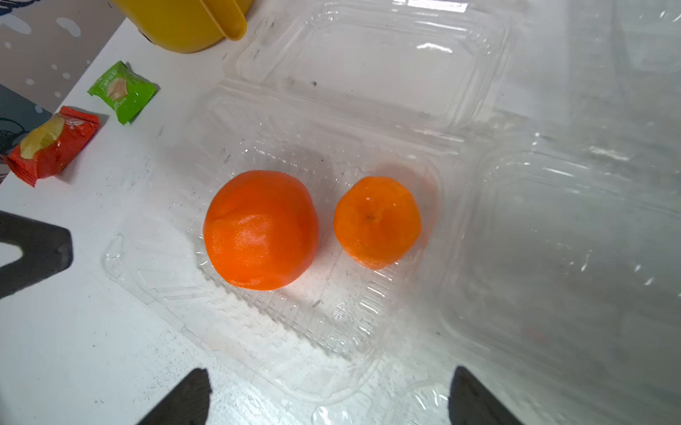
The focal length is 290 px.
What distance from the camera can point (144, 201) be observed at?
28.4 cm

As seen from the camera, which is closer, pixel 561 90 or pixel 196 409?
pixel 196 409

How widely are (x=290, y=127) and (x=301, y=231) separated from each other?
0.12 meters

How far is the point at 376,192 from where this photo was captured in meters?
0.19

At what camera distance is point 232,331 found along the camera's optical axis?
22.4 centimetres

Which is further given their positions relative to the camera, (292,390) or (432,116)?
(432,116)

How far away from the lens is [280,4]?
32.2 centimetres

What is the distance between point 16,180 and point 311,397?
44.2 centimetres

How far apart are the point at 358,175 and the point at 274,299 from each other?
11.6 centimetres

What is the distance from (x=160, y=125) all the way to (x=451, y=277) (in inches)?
12.84

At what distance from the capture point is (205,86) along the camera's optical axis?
0.31 m

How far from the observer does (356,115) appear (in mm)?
258

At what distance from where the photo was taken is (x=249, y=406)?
8.06 inches

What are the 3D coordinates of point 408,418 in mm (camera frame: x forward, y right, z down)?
(183, 43, 124)

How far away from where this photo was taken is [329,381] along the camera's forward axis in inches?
7.81

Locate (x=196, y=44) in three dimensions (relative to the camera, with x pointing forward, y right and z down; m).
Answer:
(0.317, -0.162, -0.176)

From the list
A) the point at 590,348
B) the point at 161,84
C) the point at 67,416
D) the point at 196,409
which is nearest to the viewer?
the point at 196,409

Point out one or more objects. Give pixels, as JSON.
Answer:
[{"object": "open clear container", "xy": [320, 325]}]
